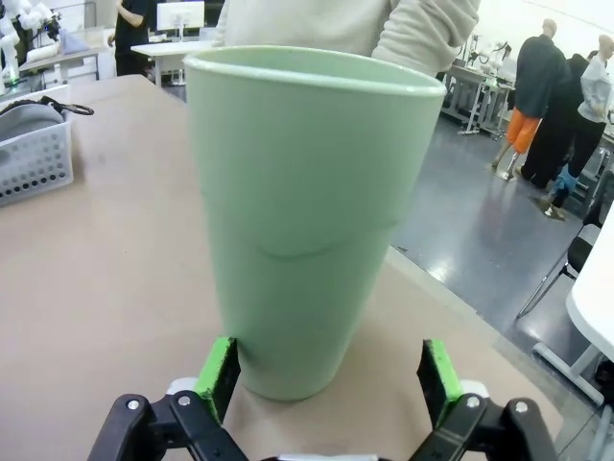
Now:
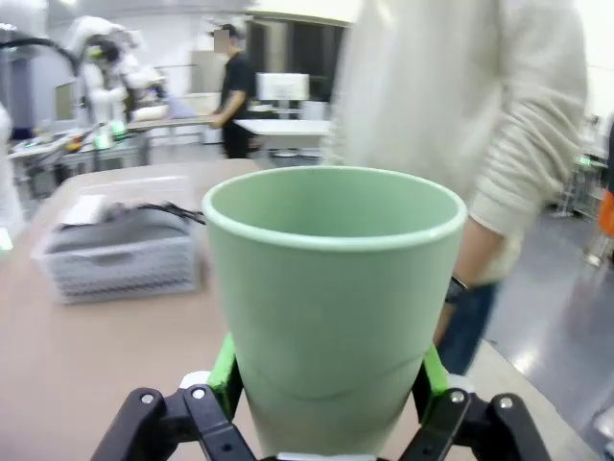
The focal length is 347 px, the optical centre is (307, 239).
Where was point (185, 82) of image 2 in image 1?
[79, 19]
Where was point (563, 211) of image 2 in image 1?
[468, 129]
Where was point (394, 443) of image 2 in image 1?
hidden
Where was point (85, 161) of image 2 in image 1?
out of view
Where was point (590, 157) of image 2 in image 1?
[497, 78]
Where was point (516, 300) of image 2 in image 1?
[425, 210]
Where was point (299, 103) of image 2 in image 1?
[195, 30]
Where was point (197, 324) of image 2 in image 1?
[74, 214]
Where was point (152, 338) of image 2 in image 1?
[28, 236]
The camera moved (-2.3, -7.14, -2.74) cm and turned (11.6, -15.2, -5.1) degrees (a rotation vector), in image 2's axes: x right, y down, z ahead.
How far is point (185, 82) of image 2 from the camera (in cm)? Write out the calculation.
Match in image 1: (79, 19)
Lens distortion: too large to triangulate
Estimated depth ≈ 511.9 cm
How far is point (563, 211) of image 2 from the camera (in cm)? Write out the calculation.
Match in image 1: (468, 129)
Lens distortion: too large to triangulate
Estimated depth ≈ 353.5 cm
